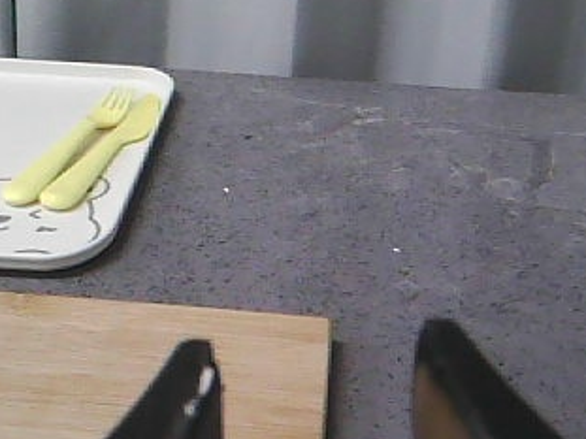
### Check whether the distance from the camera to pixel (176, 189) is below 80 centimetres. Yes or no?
yes

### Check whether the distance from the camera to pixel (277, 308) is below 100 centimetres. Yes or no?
yes

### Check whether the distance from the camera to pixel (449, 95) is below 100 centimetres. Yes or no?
yes

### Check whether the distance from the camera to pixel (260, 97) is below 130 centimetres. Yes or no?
yes

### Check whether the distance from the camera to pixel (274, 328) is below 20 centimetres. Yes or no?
no

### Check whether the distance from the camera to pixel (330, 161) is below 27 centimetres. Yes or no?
no

